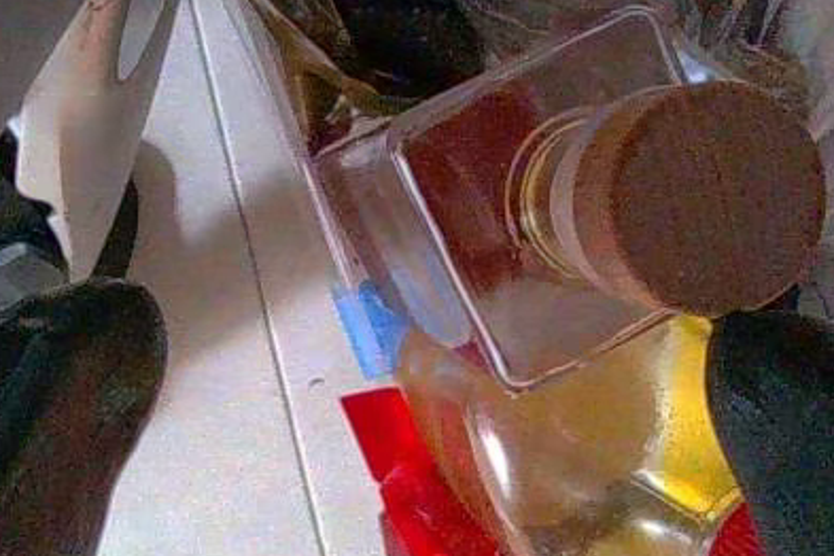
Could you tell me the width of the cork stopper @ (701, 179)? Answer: 3.0 centimetres
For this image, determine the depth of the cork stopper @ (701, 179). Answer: 10.0 centimetres
